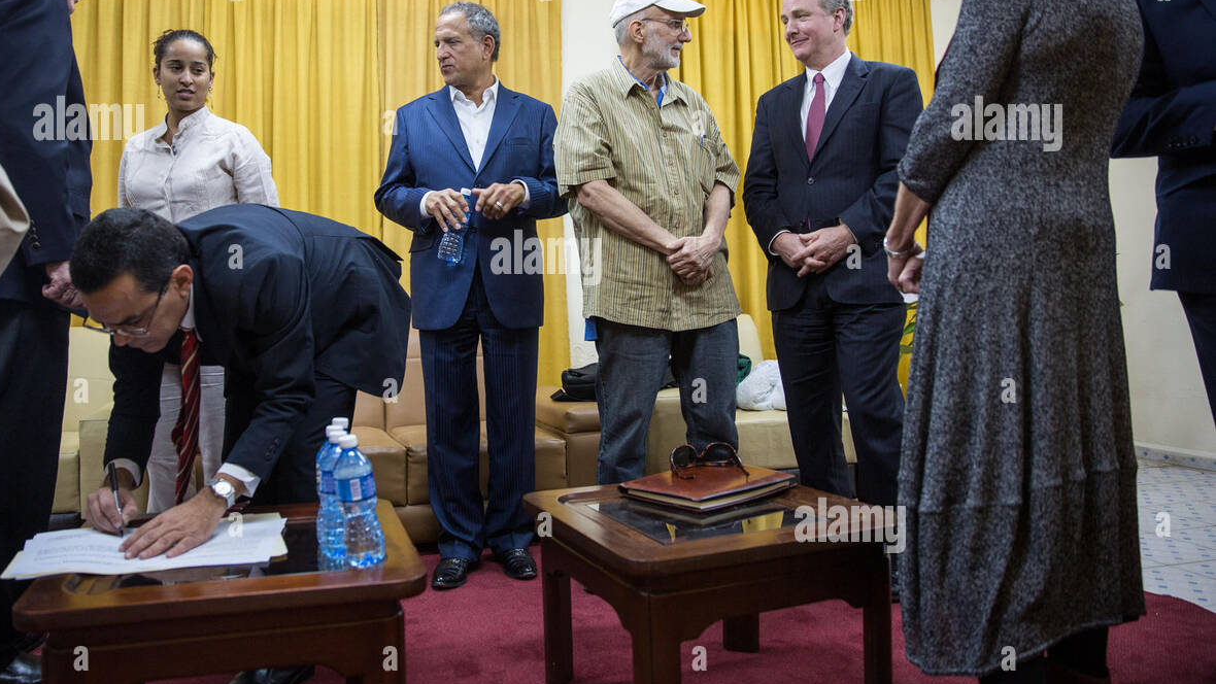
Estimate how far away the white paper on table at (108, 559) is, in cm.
120.4
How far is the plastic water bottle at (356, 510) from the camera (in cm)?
125.5
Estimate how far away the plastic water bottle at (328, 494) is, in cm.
128.7
